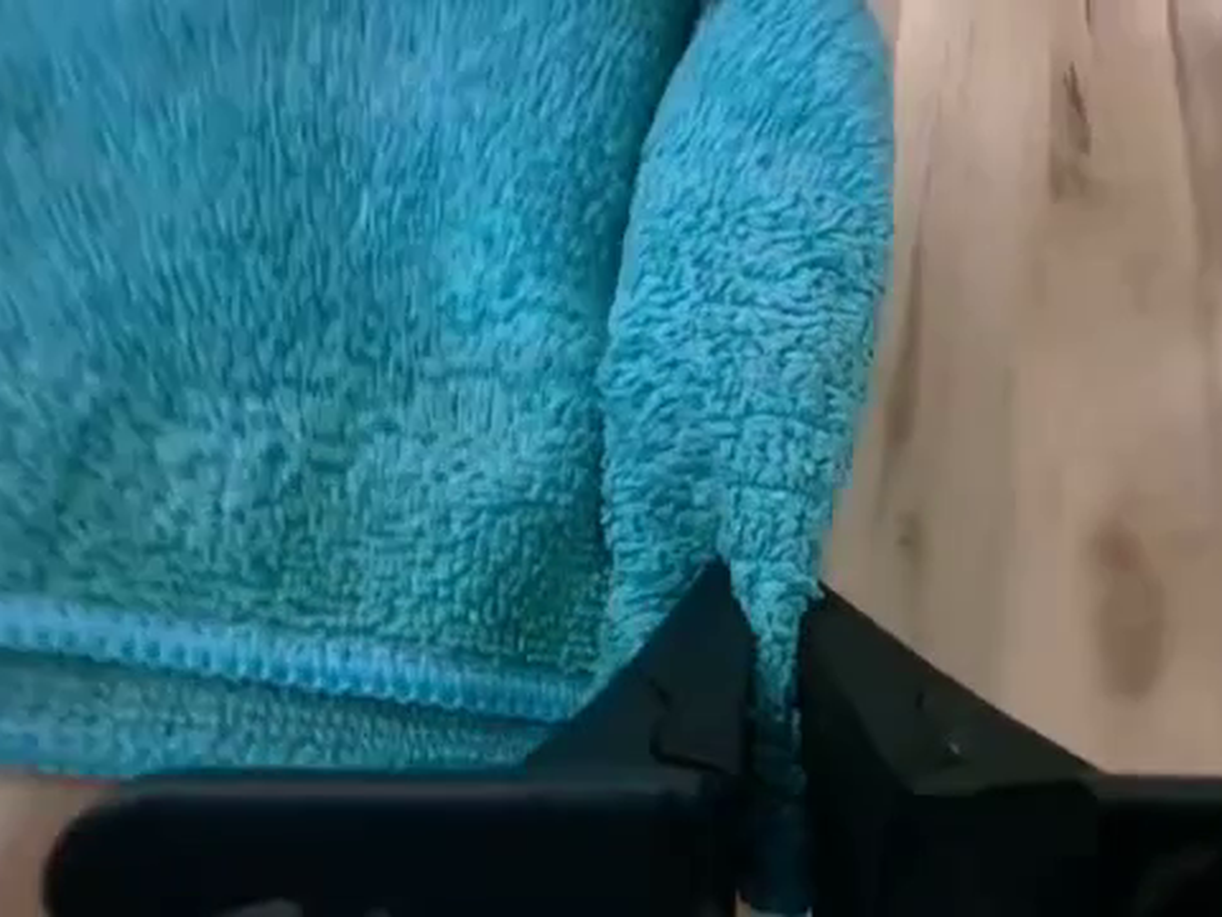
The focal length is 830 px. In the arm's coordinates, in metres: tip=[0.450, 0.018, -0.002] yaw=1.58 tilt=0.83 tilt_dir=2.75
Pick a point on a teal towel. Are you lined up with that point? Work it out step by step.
Teal towel: pixel (742, 485)
Going straight down, the gripper lands at: (754, 617)
Gap right in the picture ≈ -0.011 m
Gap up in the picture ≈ 0.011 m
Picture right, in the arm's axes = (cos(yaw), sin(yaw)) = (cos(1.58), sin(1.58)) = (-0.009, 1.000)
Picture up, in the arm's axes = (-sin(yaw), cos(yaw)) = (-1.000, -0.009)
Move = gap right × picture right + gap up × picture up = -0.011 × (-0.009, 1.000) + 0.011 × (-1.000, -0.009) = (-0.011, -0.011) m
New position = tip + move = (0.450, 0.018) + (-0.011, -0.011) = (0.439, 0.007) m
Distance to move = √((-0.011)² + (-0.011)²) = 0.016 m
Lined up (within 0.02 m)? 0.016 < 0.02, so yes
